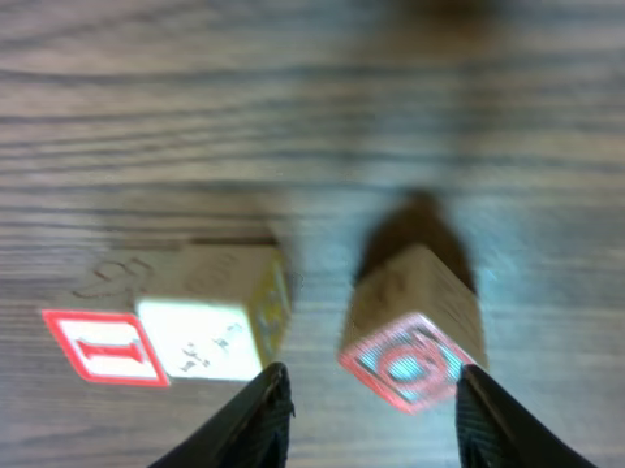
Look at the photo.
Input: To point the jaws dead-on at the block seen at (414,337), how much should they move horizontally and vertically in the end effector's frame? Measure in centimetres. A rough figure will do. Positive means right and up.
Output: [+1, +0]
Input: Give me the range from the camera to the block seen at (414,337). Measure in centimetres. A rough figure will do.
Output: 11
